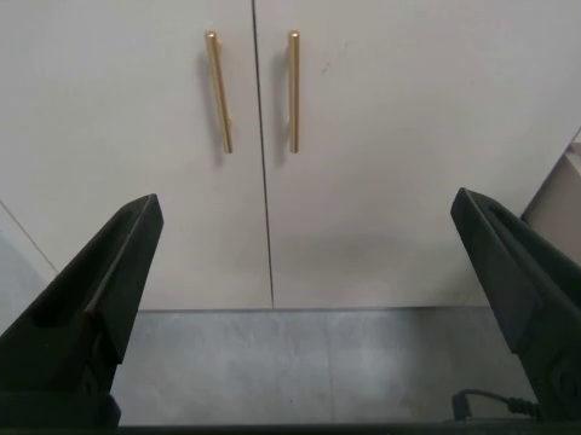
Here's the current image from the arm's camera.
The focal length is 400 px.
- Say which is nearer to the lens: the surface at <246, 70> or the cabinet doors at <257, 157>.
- the surface at <246, 70>
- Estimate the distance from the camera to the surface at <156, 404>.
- 78.0 centimeters
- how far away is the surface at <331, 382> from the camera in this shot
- 81.8 centimeters
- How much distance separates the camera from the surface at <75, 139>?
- 46.6 centimeters
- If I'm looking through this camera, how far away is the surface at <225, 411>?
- 77.7 centimeters
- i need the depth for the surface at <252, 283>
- 72.2 centimeters
